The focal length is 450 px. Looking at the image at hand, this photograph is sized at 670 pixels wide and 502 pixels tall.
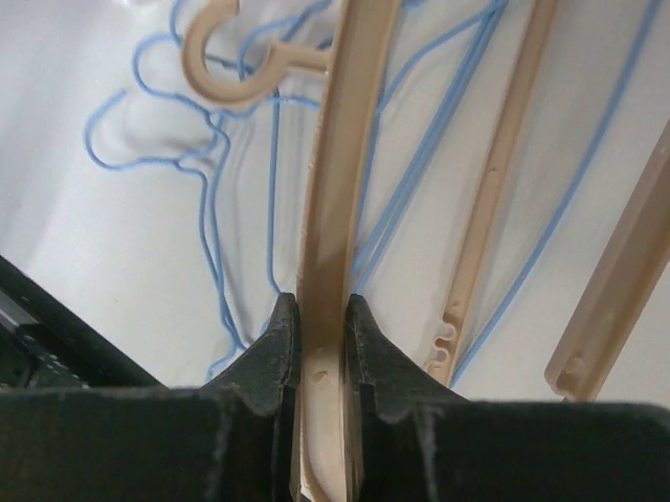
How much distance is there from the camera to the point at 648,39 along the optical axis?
0.815 ft

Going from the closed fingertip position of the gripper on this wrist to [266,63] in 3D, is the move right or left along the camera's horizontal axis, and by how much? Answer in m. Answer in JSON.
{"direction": "left", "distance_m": 0.043}

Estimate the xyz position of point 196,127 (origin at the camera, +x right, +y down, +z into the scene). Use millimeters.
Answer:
(-106, -95, 343)

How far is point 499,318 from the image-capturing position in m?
0.263

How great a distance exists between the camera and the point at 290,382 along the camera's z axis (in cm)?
8.0

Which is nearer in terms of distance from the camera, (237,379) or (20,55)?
(237,379)

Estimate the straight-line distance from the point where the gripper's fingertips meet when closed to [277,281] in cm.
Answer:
16.6

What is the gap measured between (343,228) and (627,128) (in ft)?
0.700

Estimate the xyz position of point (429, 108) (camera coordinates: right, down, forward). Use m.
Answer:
(0.060, -0.090, 0.286)

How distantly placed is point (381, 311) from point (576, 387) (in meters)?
0.152

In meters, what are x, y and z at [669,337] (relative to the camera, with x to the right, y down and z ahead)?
(0.175, 0.045, 0.235)

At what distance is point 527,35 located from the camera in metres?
0.268

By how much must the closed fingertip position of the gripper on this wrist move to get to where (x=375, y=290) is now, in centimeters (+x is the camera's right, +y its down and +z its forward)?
(2.8, 0.8, 13.9)

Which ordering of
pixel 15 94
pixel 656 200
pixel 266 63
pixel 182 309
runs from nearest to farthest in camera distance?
pixel 656 200 → pixel 266 63 → pixel 182 309 → pixel 15 94

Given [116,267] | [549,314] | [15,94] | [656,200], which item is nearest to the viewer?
[656,200]

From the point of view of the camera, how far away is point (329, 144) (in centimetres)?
11.7

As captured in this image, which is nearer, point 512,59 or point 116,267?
point 512,59

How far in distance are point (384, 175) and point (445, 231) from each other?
0.054 metres

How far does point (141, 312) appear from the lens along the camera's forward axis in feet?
1.143

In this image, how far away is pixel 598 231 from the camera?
0.249 meters

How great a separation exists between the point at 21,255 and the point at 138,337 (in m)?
0.150

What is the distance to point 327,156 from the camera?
118 millimetres

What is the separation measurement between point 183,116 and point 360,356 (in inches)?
12.21

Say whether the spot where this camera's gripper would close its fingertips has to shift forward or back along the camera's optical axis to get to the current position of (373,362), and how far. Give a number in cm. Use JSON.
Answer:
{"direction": "back", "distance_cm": 6.1}

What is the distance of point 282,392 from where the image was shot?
0.073 metres

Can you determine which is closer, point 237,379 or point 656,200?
point 237,379

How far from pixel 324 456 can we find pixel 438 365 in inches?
5.94
